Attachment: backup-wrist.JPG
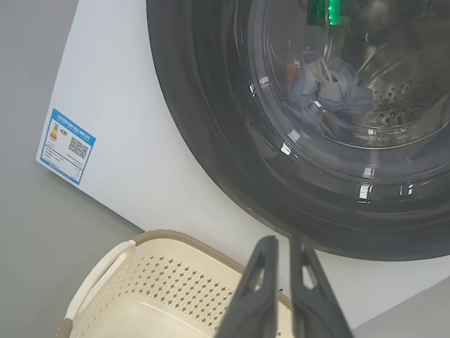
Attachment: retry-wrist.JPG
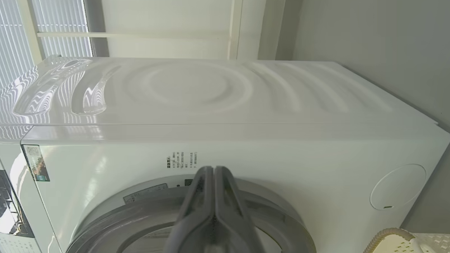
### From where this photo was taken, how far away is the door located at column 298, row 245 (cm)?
I'd estimate 46.2 cm.

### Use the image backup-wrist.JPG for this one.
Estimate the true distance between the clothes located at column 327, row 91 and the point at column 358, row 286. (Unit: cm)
Estimated: 30.6 cm.

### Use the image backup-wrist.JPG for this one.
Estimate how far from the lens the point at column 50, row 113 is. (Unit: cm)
Roughly 52.7 cm from the viewpoint.

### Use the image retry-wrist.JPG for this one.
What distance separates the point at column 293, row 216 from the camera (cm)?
Close to 46.3 cm.

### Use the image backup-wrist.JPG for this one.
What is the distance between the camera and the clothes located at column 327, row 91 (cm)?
Somewhere near 43.4 cm.

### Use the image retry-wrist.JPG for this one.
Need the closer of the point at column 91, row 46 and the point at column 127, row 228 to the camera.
The point at column 127, row 228 is nearer.

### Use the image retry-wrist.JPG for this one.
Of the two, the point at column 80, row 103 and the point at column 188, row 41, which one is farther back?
The farther one is the point at column 188, row 41.

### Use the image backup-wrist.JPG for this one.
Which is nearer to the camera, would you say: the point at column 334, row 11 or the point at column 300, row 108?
The point at column 334, row 11.

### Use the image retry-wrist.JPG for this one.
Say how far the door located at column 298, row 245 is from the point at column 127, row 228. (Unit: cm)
Just about 28.9 cm.

